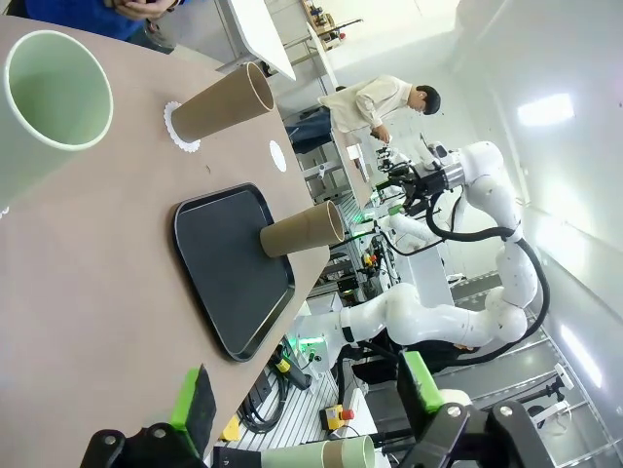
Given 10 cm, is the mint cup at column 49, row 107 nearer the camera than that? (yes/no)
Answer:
No.
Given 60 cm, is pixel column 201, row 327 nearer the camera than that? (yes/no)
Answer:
Yes.
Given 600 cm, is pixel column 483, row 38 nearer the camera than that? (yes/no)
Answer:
Yes.
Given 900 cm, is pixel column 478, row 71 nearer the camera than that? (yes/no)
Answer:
Yes.
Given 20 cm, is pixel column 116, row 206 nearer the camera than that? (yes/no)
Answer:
No.
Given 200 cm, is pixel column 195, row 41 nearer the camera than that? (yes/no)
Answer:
No.
